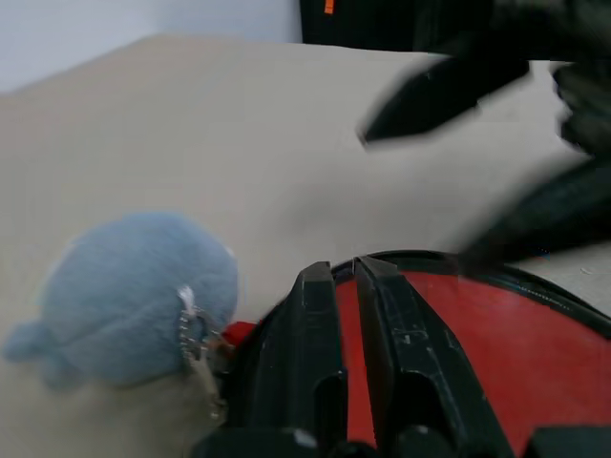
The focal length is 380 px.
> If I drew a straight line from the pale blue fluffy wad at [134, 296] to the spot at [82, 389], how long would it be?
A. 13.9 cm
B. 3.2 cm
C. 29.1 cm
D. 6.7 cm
D.
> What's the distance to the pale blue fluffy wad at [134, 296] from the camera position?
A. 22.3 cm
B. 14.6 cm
B.
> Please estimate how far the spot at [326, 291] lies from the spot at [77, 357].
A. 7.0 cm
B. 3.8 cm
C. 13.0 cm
C.
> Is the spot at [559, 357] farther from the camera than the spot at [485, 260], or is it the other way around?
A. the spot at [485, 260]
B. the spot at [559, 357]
B.
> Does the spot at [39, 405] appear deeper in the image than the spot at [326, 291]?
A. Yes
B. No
A.
